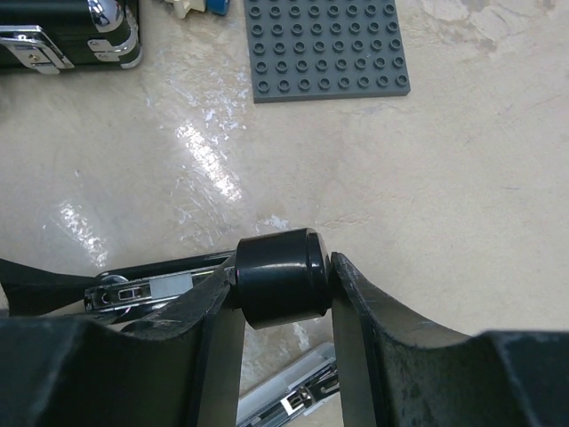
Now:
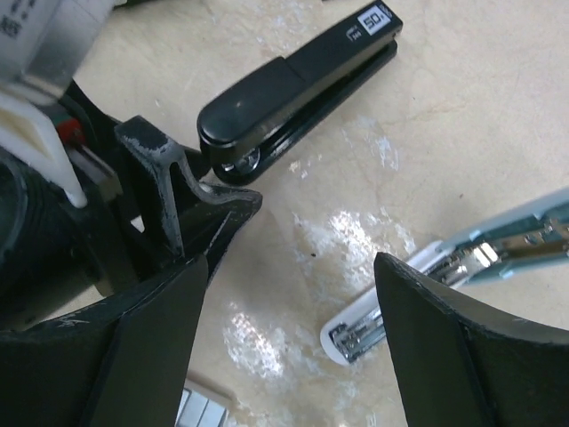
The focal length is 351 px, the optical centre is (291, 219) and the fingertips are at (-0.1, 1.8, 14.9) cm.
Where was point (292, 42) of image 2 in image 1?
[221, 136]
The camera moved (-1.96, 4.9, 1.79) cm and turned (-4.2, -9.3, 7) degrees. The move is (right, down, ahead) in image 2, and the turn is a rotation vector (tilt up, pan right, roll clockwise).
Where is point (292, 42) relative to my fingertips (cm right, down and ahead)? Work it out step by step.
Match in image 1: (221, 136)
Lens distortion: small
Corrected for the turn = (221, 136) rotated by (4.2, 9.3, -7) degrees = (267, 116)
Parallax in y = 116 - 42 = 74 px
Pixels from centre = 116 - 219 = -103 px
Depth = (focal length × move down - pixels from centre × move ahead) / parallax = (351 × 4.9 - (-103) × 1.79) / 74 = (1719.9 - (-184.37)) / 74 = 1904.27 / 74 = 25.7 cm
Right of the camera ≈ 0.0 cm
Down from the camera ≈ -13.1 cm
Offset = (right, down, depth) - fingertips = (0.0, -13.1, 25.7) - (-0.1, 1.8, 14.9) = (0.1, -14.9, 10.8) cm
Is that point where the fingertips would close? no
